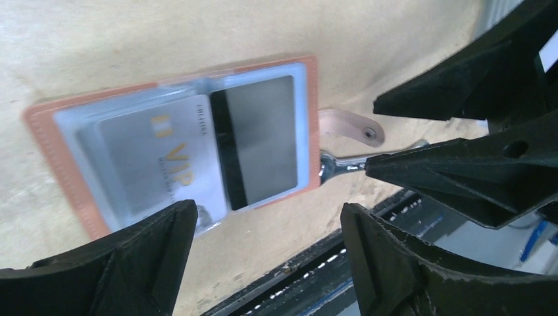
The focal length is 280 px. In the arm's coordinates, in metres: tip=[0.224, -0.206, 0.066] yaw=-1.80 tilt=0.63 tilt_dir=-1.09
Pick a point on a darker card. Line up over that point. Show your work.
Darker card: at (260, 138)
Spot straight below the gripper: (237, 170)
Offset right in the image ≈ 0.017 m
Offset up in the image ≈ 0.019 m
Image right, in the arm's axes = (cos(yaw), sin(yaw)) = (cos(-1.80), sin(-1.80)) = (-0.227, -0.974)
Image up, in the arm's axes = (-sin(yaw), cos(yaw)) = (0.974, -0.227)
Move = offset right × image right + offset up × image up = 0.017 × (-0.227, -0.974) + 0.019 × (0.974, -0.227) = (0.015, -0.021) m
Goal = tip + move = (0.224, -0.206) + (0.015, -0.021) = (0.239, -0.227) m
Distance to move = √(0.015² + (-0.021)²) = 0.026 m
Lined up to begin with (within 0.02 m)? 0.026 ≥ 0.02, so no
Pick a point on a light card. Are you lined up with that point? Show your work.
Light card: at (158, 158)
Spot straight below the gripper: (237, 170)
Offset right in the image ≈ -0.045 m
Offset up in the image ≈ 0.022 m
Image right, in the arm's axes = (cos(yaw), sin(yaw)) = (cos(-1.80), sin(-1.80)) = (-0.227, -0.974)
Image up, in the arm's axes = (-sin(yaw), cos(yaw)) = (0.974, -0.227)
Move = offset right × image right + offset up × image up = -0.045 × (-0.227, -0.974) + 0.022 × (0.974, -0.227) = (0.032, 0.039) m
Goal = tip + move = (0.224, -0.206) + (0.032, 0.039) = (0.256, -0.167) m
Distance to move = √(0.032² + 0.039²) = 0.050 m
Lined up (within 0.02 m)? 0.050 ≥ 0.02, so no
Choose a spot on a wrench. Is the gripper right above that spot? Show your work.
Wrench: at (342, 163)
Spot straight below the gripper: (237, 170)
Offset right in the image ≈ 0.101 m
Offset up in the image ≈ -0.024 m, ignoring height (the point only appears above the landing spot because of the viewpoint)
Image right, in the arm's axes = (cos(yaw), sin(yaw)) = (cos(-1.80), sin(-1.80)) = (-0.227, -0.974)
Image up, in the arm's axes = (-sin(yaw), cos(yaw)) = (0.974, -0.227)
Move = offset right × image right + offset up × image up = 0.101 × (-0.227, -0.974) + (-0.024) × (0.974, -0.227) = (-0.046, -0.093) m
Goal = tip + move = (0.224, -0.206) + (-0.046, -0.093) = (0.178, -0.299) m
Distance to move = √((-0.046)² + (-0.093)²) = 0.104 m
Lined up (within 0.02 m)? 0.104 ≥ 0.02, so no
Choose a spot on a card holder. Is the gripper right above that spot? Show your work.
Card holder: at (312, 112)
Spot straight below the gripper: (237, 170)
Offset right in the image ≈ 0.060 m
Offset up in the image ≈ 0.029 m
Image right, in the arm's axes = (cos(yaw), sin(yaw)) = (cos(-1.80), sin(-1.80)) = (-0.227, -0.974)
Image up, in the arm's axes = (-sin(yaw), cos(yaw)) = (0.974, -0.227)
Move = offset right × image right + offset up × image up = 0.060 × (-0.227, -0.974) + 0.029 × (0.974, -0.227) = (0.015, -0.065) m
Goal = tip + move = (0.224, -0.206) + (0.015, -0.065) = (0.239, -0.271) m
Distance to move = √(0.015² + (-0.065)²) = 0.067 m
Lined up (within 0.02 m)? 0.067 ≥ 0.02, so no
